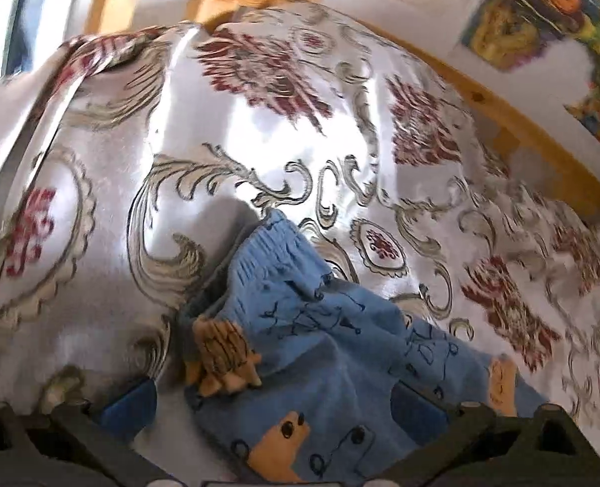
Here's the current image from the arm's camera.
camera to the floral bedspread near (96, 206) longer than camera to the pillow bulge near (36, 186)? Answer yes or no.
yes

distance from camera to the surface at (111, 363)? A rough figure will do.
5 inches

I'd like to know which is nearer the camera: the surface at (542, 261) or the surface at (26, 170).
the surface at (26, 170)

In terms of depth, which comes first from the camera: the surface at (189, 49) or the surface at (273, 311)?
the surface at (273, 311)

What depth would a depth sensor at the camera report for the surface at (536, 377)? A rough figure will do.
12 inches

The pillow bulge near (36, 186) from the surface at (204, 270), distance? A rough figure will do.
3 inches

